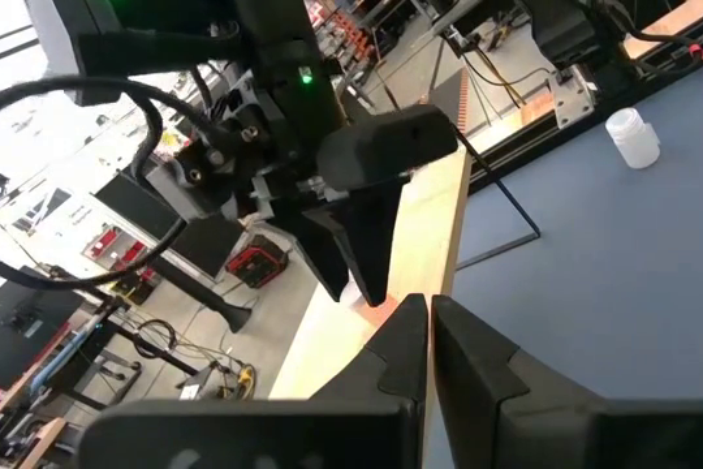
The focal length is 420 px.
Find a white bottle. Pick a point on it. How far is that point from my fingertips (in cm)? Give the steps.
Where the fingertips would meet: pixel (429, 312), depth ≈ 11.0 cm
White bottle: pixel (634, 136), depth ≈ 43.2 cm
Ahead = object depth − fingertip depth = 43.2 − 11.0 = 32.2 cm
Right of the fingertips ≈ 24.2 cm
Down from the fingertips ≈ -12.5 cm
Straight-line distance = √(ahead² + right² + down²) = √(32.2² + 24.2² + (-12.5)²) = 42.2 cm
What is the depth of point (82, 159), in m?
3.714
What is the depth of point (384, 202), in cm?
24.3
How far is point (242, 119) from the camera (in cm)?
21.2
